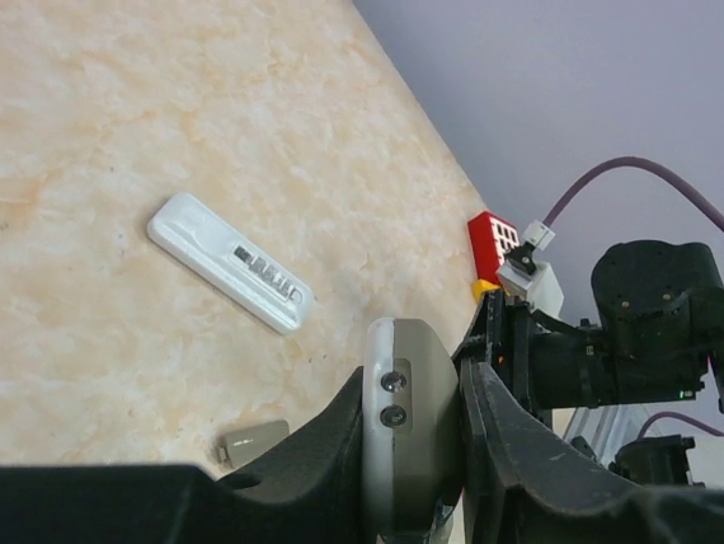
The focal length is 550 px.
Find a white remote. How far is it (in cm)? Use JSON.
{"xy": [189, 231], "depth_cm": 39.4}
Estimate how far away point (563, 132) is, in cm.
75.1
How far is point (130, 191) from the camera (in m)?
0.40
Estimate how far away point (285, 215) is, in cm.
49.4
